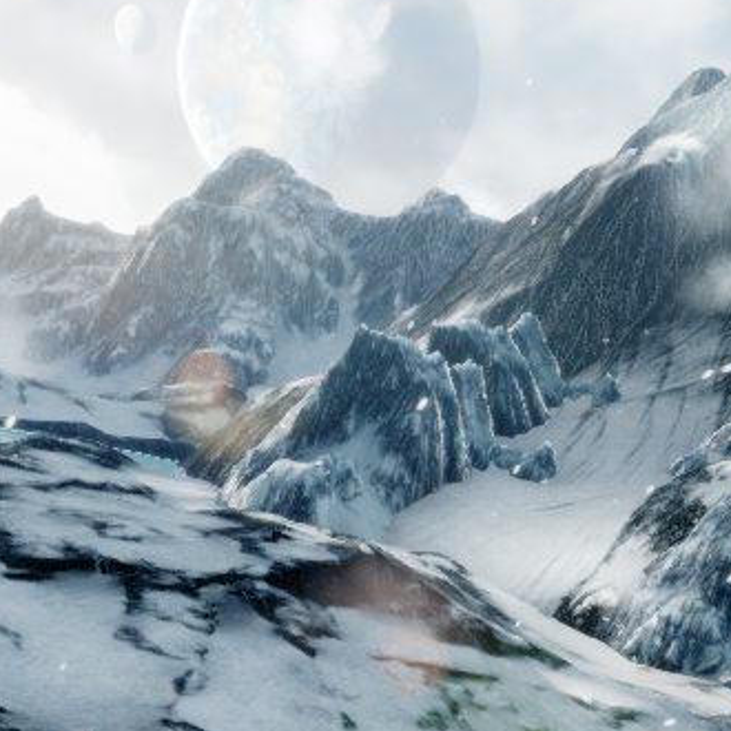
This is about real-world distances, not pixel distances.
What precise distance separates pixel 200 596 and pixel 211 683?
2.65 meters

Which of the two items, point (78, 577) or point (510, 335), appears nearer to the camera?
point (78, 577)

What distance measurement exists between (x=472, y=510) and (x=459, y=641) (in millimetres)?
12484

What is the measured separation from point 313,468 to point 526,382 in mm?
14902

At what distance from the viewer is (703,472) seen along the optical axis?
75.5 ft

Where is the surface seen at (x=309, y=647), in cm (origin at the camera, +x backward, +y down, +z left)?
(-940, 396, 79)

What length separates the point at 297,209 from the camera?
270ft

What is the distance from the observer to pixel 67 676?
6.72 metres

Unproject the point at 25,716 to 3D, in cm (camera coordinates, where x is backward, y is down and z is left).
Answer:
(-547, 302, 295)

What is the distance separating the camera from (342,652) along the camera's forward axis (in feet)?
31.5

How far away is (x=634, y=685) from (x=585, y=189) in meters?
41.4

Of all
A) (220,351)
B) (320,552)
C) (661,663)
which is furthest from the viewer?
(220,351)

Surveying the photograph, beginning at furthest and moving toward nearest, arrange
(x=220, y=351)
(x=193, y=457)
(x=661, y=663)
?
(x=220, y=351), (x=193, y=457), (x=661, y=663)

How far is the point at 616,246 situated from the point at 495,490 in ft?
74.0

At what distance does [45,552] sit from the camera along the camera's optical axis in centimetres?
1021

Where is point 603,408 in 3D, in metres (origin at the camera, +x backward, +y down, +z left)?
(-34.12, 2.22, -10.83)

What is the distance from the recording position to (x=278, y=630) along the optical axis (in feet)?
31.7

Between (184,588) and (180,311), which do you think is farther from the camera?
(180,311)

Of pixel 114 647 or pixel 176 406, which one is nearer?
pixel 114 647

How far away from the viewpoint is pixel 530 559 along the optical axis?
20.6 m

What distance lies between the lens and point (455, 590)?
14898 mm

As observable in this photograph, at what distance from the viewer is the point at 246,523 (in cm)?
1614

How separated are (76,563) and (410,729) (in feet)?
18.3
